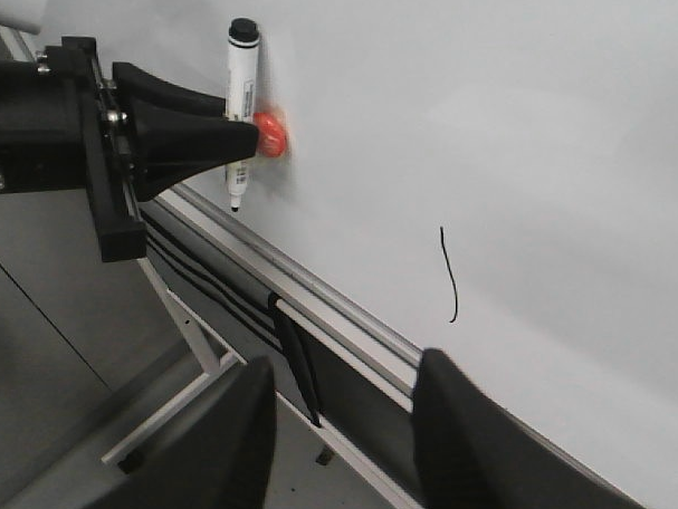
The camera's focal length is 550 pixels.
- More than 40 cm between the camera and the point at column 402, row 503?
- Yes
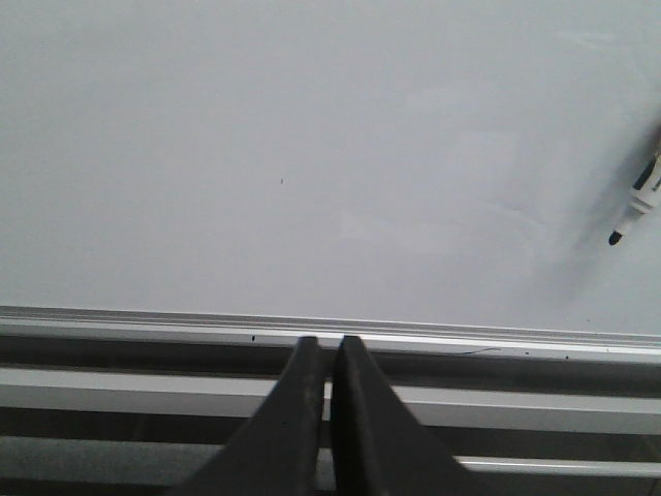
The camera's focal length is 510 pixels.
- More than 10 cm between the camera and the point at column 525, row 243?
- Yes
